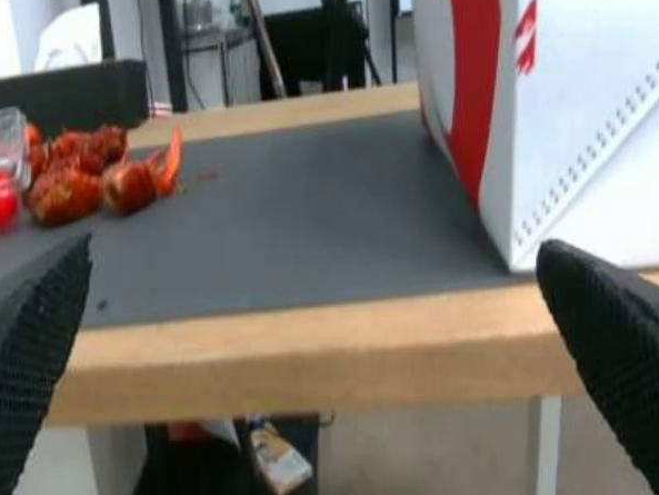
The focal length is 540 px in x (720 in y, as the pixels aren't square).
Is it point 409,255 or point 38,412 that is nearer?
point 38,412

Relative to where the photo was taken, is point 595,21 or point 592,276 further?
point 595,21

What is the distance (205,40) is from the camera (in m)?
1.87

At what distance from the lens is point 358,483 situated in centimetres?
133.7

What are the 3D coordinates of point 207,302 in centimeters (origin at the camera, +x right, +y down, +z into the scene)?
(-5.9, 2.0, 25.4)

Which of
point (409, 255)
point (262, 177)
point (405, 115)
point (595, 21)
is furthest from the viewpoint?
point (405, 115)

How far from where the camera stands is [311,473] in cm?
125.8

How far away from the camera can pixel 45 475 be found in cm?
107.4

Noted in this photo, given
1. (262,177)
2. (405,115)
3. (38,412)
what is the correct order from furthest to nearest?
(405,115) > (262,177) > (38,412)

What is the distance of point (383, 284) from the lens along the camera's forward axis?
251mm

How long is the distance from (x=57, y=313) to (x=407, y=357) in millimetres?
142

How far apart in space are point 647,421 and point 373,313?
142mm

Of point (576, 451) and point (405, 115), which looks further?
point (576, 451)

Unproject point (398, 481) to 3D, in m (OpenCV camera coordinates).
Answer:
(0.160, 0.423, 1.340)

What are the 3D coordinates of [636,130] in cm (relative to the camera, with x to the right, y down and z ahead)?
(11.6, -3.4, 21.8)

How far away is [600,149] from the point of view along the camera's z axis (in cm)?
22.0

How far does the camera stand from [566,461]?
4.443 ft

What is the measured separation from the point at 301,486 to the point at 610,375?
119.9cm

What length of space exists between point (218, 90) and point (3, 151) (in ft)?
4.95

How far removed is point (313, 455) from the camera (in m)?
1.32

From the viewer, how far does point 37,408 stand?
0.09 metres

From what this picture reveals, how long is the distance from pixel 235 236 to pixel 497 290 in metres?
0.16

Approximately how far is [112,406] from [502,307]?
16.4 cm
